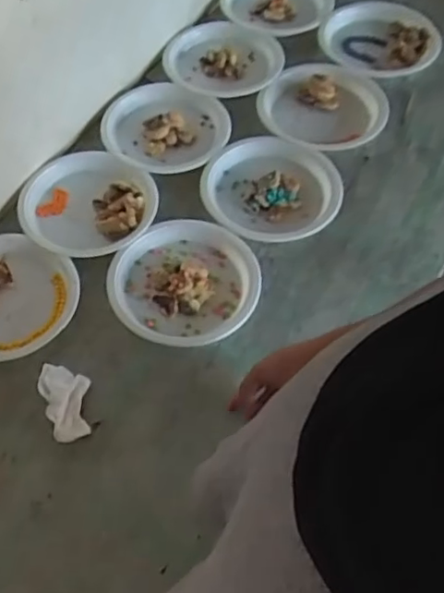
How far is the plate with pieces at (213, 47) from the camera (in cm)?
111.5
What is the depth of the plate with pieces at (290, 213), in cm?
93.1
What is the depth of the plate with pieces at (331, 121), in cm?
103.4
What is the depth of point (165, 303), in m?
0.837
